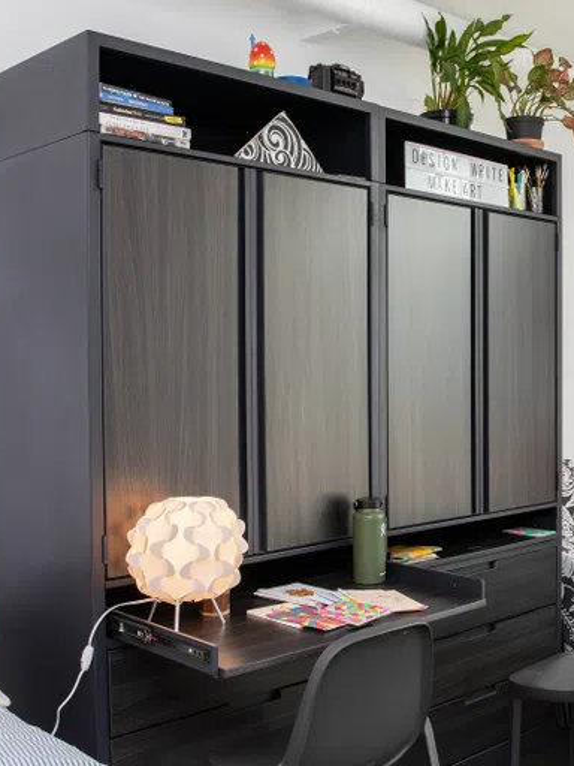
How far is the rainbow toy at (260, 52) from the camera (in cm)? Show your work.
Edges: (252, 34), (272, 75)
True size ≈ 12.9 cm
Size in pixels = √((272 - 252)² + (75 - 34)²) = 46 px
Focal length ≈ 1020 px
Depth = focal length × true size / size in pixels = 1020 × 12.9 / 46 = 286.0 cm
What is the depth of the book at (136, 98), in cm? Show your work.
Edges: (98, 91), (174, 110)
True size ≈ 19.4 cm
Size in pixels = √((174 - 98)² + (110 - 91)²) = 78 px
Depth = focal length × true size / size in pixels = 1020 × 19.4 / 78 = 253.7 cm
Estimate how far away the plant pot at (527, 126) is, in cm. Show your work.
Edges: (504, 125), (545, 124)
True size ≈ 14.6 cm
Size in pixels = √((545 - 504)² + (125 - 124)²) = 41 px
Depth = focal length × true size / size in pixels = 1020 × 14.6 / 41 = 363.2 cm
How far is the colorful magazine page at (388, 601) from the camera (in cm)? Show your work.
Edges: (340, 591), (427, 608)
True size ≈ 23.3 cm
Size in pixels = √((427 - 340)² + (608 - 591)²) = 89 px
Depth = focal length × true size / size in pixels = 1020 × 23.3 / 89 = 267.0 cm
